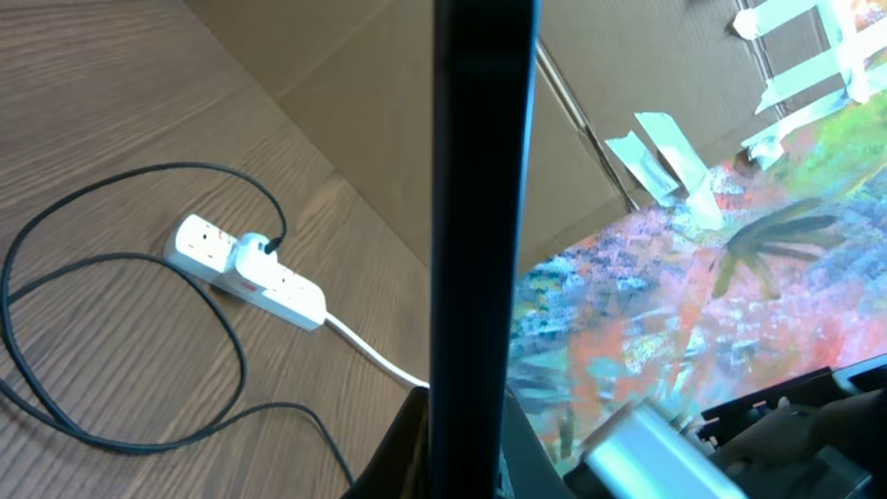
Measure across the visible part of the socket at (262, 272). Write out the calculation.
True span ≈ 20.3 cm
Opposite edges: (176, 230), (324, 302)
Span in the image = √((324 − 176)² + (302 − 230)²) = 165 px
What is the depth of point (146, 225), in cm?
46.9
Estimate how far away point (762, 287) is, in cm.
107.4
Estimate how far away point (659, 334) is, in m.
1.16
